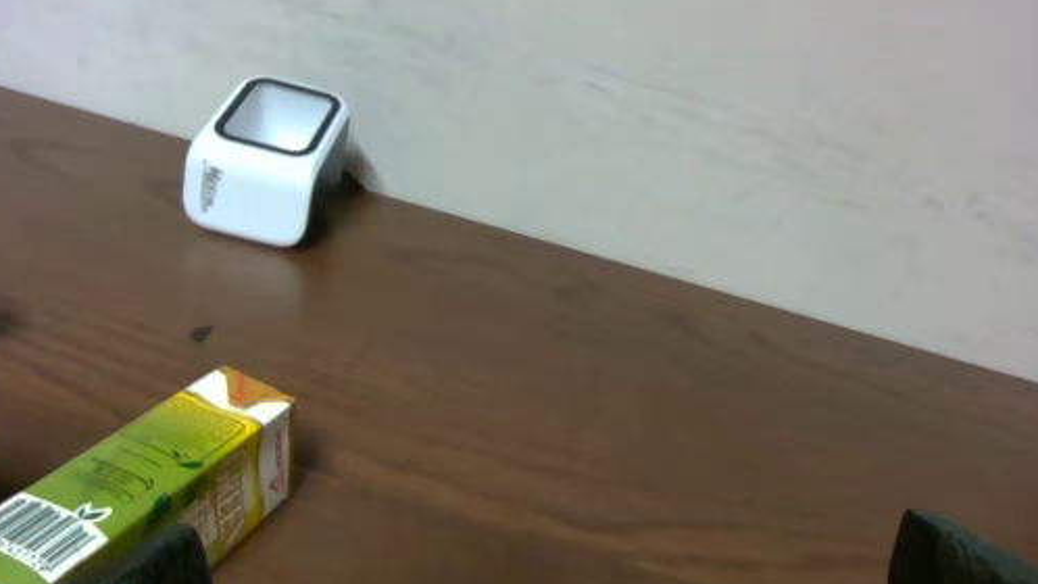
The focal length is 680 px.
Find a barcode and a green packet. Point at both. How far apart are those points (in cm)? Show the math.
Barcode: pixel (32, 530), depth ≈ 19.7 cm
Green packet: pixel (194, 468), depth ≈ 23.2 cm
Gap in the image plane ≈ 3.3 cm
Depth gap = 23.2 - 19.7 = 3.5 cm
Distance = √(gap in the image plane² + depth gap²) = √(3.3² + 3.5²) = 4.8 cm
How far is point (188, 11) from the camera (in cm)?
56.2
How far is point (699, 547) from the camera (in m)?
0.341
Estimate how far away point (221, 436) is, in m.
0.248
